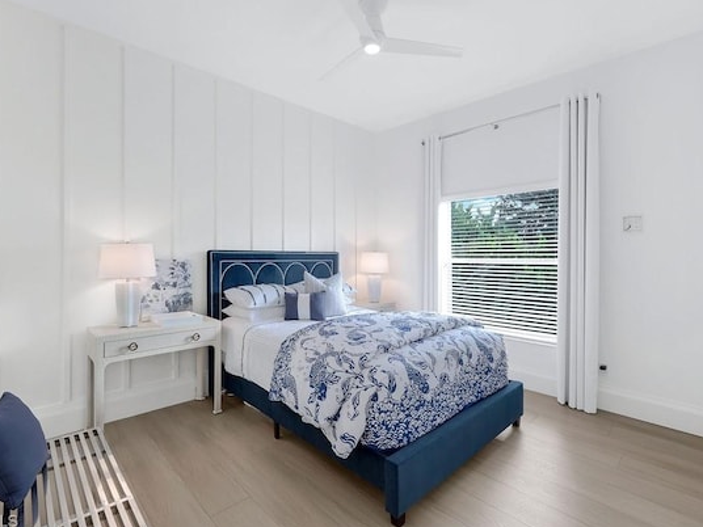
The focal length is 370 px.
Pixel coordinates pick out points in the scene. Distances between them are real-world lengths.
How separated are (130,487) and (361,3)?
3103mm

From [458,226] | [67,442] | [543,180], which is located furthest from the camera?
[458,226]

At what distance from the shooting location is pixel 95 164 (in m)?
2.70

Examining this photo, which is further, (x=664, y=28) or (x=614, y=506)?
(x=664, y=28)

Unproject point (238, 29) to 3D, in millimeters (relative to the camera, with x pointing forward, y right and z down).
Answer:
(2615, -823, -1699)

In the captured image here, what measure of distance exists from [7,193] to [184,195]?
1.14m

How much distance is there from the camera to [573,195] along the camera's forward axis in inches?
123

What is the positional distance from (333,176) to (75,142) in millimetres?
2528

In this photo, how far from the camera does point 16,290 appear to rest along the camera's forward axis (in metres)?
2.39

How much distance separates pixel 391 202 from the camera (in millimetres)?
4724

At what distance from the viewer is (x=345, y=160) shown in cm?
453

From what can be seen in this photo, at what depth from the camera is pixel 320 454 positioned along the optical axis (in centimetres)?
236

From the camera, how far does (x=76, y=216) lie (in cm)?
262

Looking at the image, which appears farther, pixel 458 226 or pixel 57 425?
pixel 458 226

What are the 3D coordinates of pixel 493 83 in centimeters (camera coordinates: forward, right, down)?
(345, 134, -171)

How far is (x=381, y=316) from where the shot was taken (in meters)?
2.65

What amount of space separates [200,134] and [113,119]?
0.67 meters

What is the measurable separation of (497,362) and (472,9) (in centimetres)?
238

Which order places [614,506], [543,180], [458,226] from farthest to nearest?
[458,226]
[543,180]
[614,506]

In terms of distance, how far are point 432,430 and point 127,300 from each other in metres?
2.22

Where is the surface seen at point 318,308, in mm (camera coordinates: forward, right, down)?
(3170, -291, 389)

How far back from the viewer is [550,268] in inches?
137

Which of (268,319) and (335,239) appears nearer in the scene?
(268,319)
